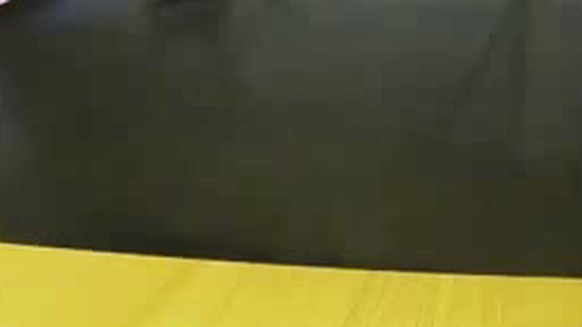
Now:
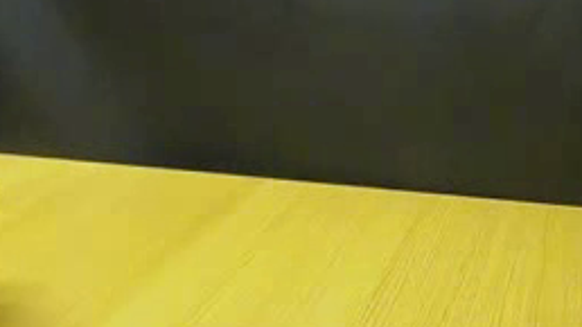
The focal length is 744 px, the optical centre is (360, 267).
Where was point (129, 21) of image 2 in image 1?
[68, 102]
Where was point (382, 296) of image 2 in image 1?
out of view
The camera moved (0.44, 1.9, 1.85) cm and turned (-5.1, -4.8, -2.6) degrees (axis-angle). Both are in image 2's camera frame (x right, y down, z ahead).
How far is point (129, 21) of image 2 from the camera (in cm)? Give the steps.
In image 1: (68, 102)
Lens distortion: too large to triangulate
Depth: about 78.7 cm
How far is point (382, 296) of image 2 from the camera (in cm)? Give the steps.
In image 1: out of view, so can't triangulate
Depth: about 57.4 cm
